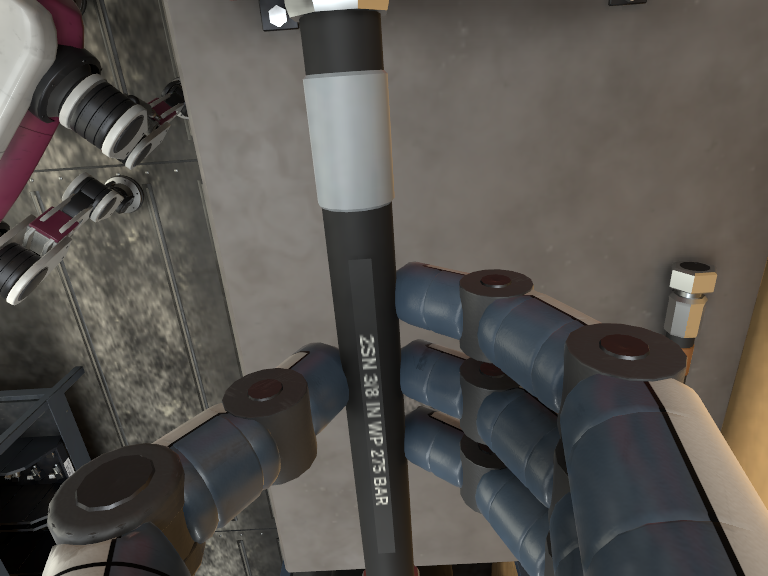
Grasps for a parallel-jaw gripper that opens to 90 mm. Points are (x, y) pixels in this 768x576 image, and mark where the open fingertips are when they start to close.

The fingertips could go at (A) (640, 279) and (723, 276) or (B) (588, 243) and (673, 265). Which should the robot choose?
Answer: A

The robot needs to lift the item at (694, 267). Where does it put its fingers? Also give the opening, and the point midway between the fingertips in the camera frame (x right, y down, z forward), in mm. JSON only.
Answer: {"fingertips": [[680, 295], [689, 248]], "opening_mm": 39, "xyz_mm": [237, -12, 375]}

